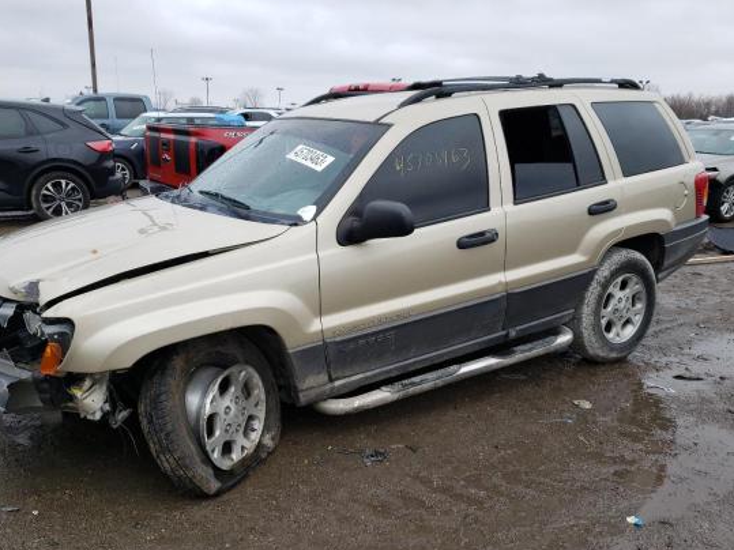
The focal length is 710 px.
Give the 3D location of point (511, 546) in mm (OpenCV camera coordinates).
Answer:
(615, 1159, 3037)

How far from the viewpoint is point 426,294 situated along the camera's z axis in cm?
384

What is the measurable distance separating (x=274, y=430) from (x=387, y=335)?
76cm

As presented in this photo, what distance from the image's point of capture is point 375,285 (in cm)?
361

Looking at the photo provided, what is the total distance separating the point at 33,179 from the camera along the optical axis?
9183 mm

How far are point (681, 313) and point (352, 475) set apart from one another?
434cm

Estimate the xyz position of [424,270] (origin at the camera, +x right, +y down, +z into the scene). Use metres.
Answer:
(0.30, -0.02, 3.79)

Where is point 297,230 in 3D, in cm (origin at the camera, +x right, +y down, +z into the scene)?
(-33, -21, 341)

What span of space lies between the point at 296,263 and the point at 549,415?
6.42 ft

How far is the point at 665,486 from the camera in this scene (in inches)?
140

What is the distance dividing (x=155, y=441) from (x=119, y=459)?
684 millimetres

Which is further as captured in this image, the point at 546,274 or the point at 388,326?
the point at 546,274

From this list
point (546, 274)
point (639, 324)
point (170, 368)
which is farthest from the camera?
point (639, 324)

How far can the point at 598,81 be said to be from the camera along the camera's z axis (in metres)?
5.04

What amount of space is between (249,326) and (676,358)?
142 inches

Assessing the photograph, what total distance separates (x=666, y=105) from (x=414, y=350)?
2882mm

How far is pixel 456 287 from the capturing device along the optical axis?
13.0ft

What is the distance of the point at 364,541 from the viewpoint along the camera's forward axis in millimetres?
3055

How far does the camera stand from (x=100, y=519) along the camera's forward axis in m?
3.15

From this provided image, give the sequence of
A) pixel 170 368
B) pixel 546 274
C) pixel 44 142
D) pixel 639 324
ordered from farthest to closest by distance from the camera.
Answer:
pixel 44 142 > pixel 639 324 > pixel 546 274 > pixel 170 368

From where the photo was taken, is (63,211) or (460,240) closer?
(460,240)

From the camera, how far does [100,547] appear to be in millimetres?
2954
